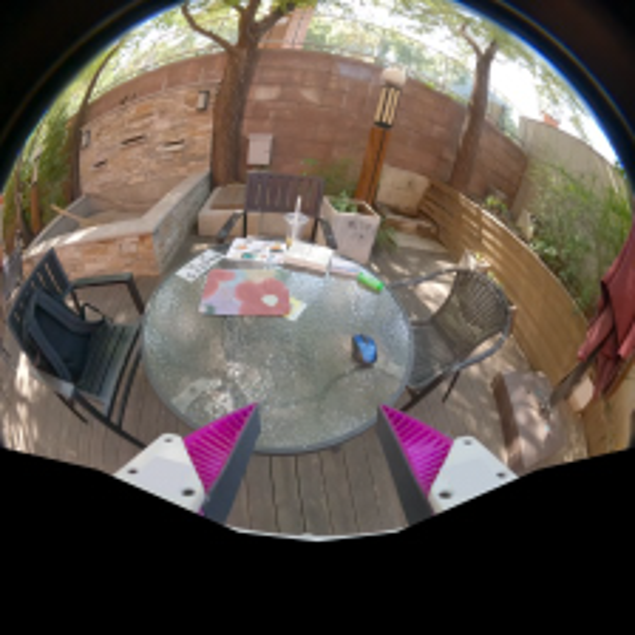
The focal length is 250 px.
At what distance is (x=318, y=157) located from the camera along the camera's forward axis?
3.06 metres

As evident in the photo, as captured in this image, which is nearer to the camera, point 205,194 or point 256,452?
point 256,452

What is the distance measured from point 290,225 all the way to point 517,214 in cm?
482.8

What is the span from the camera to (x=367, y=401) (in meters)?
0.52

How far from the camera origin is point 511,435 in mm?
1090

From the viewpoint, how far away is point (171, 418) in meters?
0.99

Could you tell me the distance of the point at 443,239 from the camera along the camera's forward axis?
10.327ft

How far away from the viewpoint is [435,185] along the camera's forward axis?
312.2 cm

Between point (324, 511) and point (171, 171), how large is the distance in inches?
154.91

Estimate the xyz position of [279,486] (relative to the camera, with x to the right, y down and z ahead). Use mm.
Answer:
(-171, 753, 903)

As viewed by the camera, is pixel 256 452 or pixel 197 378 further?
pixel 197 378

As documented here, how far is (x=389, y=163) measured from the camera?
317.0cm

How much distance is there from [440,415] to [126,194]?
14.924 ft

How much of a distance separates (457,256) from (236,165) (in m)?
3.31

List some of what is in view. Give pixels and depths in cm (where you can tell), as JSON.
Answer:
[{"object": "red book", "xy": [250, 290], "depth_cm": 70.2}, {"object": "wooden fence", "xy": [525, 270], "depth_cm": 176.4}, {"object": "brick wall", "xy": [299, 114], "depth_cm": 254.1}, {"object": "round glass table", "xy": [256, 384]}, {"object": "small blue mouse", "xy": [364, 352], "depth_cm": 58.2}]

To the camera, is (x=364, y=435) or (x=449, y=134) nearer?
(x=364, y=435)

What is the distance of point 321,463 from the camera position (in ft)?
3.35

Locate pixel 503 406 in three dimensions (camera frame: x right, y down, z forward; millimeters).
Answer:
(1299, 632, 1276)
